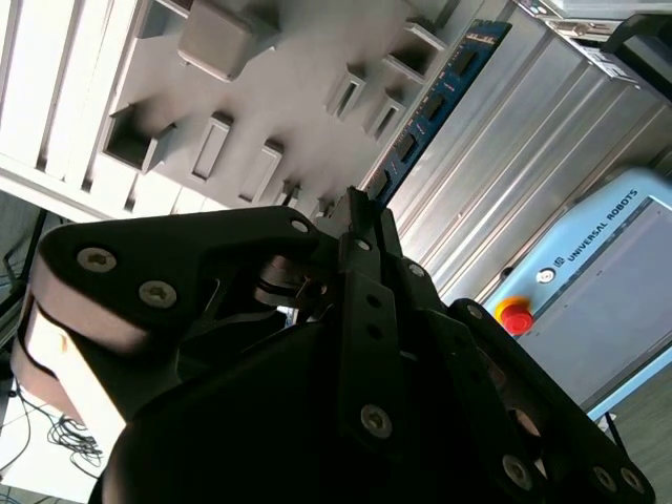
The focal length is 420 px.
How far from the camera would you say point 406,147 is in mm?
159

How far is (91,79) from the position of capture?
12.96 inches

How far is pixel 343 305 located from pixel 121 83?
0.326 m

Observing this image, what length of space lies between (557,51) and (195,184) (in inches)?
12.48

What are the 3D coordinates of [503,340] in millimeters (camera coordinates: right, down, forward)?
(47, 26, 116)

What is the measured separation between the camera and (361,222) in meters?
0.143

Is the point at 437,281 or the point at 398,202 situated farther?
the point at 437,281

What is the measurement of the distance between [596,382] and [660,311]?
10.8cm

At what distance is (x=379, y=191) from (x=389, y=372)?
0.096 m

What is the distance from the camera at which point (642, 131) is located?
0.357m

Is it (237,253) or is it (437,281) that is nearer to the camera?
(237,253)

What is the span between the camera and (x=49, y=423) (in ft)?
5.241

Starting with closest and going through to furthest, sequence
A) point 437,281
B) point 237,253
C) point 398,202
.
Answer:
point 237,253 < point 398,202 < point 437,281

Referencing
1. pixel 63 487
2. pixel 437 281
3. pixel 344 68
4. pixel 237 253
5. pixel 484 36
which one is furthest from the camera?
pixel 63 487

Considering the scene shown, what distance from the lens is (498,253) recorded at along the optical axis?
1.370ft

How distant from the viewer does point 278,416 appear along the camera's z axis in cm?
6.7

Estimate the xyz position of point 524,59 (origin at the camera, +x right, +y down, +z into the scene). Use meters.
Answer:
(0.150, -0.150, 0.326)

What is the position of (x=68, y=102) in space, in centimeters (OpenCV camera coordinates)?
(-21.9, -12.0, 33.8)

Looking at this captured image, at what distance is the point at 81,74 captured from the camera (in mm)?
327

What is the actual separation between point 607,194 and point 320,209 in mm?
247

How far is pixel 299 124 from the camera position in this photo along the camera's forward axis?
1.128 feet

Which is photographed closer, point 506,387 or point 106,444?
point 106,444

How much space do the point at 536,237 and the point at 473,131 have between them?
132mm
